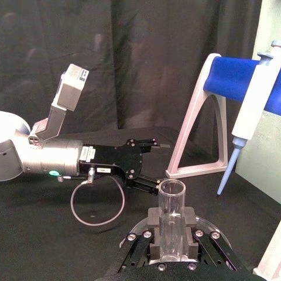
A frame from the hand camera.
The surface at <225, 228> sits 39.6 cm from the camera.
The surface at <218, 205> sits 45.2 cm from the camera.
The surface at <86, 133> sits 77.7 cm from the camera.
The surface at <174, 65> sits 79.5 cm from the camera.
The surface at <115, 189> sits 48.0 cm from the camera.
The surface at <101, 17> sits 66.2 cm from the camera.
